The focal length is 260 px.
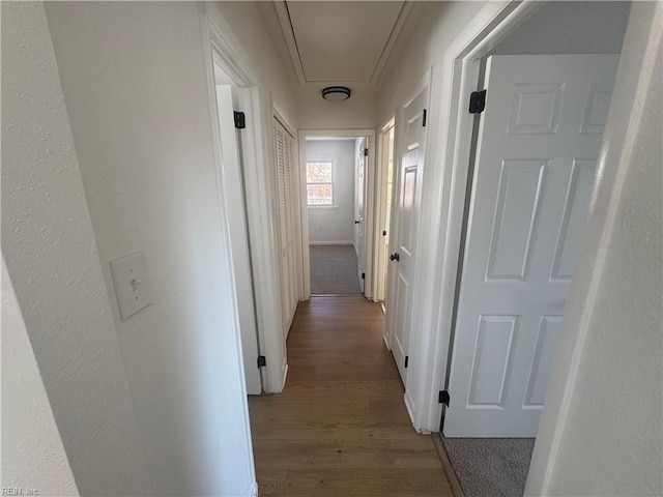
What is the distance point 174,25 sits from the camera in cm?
70

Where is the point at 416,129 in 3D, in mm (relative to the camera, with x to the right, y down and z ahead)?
(513, -712, 1549)

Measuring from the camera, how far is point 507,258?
124 centimetres

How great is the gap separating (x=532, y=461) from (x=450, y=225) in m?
0.88

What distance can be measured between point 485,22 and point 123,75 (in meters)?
1.09

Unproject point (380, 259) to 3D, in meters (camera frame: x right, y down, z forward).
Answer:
(0.60, 0.13, 3.14)

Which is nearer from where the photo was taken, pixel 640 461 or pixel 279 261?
pixel 640 461

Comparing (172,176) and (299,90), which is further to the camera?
(299,90)

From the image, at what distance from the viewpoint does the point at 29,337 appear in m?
0.32

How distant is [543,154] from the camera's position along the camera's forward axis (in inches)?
43.8

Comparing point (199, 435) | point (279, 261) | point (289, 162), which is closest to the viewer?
point (199, 435)

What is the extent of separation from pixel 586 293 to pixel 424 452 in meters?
1.38

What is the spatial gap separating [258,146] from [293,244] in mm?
1520

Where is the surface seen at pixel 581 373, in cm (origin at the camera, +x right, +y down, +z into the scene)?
(54, 27, 55)

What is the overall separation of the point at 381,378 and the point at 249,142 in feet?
6.21

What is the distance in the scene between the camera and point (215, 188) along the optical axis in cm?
94

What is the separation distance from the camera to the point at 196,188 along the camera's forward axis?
810 mm

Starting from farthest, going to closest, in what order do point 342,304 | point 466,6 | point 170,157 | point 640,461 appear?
point 342,304, point 466,6, point 170,157, point 640,461

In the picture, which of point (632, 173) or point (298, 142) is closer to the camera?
point (632, 173)

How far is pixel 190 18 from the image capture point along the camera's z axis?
77cm

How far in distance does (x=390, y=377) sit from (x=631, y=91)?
2.01 meters

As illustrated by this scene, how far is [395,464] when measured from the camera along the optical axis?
1389 millimetres

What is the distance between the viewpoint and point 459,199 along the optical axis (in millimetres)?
1212
